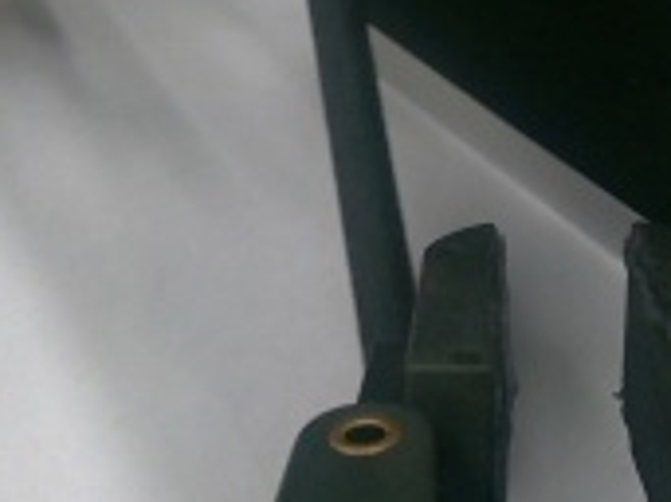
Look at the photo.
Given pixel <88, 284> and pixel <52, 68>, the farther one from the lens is pixel <52, 68>.
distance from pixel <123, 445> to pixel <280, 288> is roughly 4.8 cm
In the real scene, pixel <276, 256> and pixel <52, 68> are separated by 11.9 cm, point to point.
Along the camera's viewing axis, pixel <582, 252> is 19.7 cm out.
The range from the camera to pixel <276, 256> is 21.7 cm.
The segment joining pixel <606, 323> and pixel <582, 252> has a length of 2.1 cm.
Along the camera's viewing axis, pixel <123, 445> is 19.2 cm out.
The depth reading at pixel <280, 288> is 21.0 cm.
